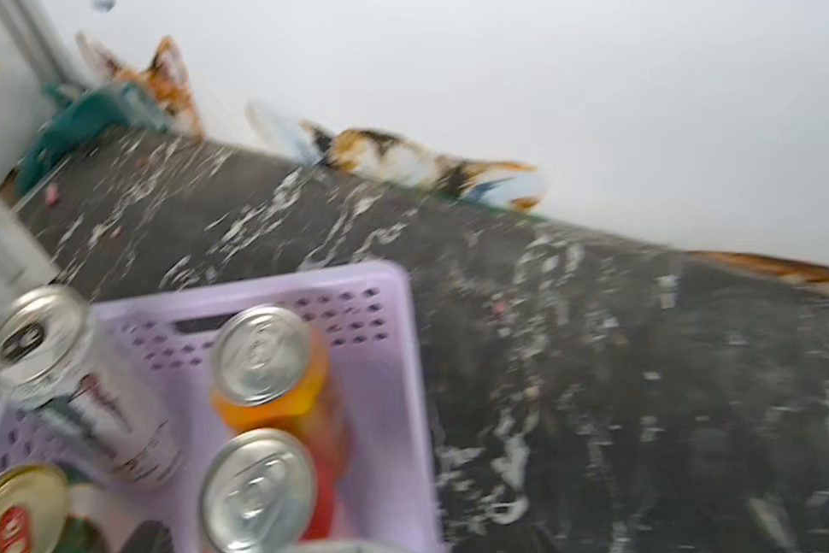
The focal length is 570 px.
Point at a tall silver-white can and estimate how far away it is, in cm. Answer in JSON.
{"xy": [55, 366], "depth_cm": 28.6}
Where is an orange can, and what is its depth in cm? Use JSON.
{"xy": [267, 362], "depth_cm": 29.6}
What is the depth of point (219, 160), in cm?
59.1
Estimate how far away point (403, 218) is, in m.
0.495
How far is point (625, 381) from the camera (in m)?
0.370
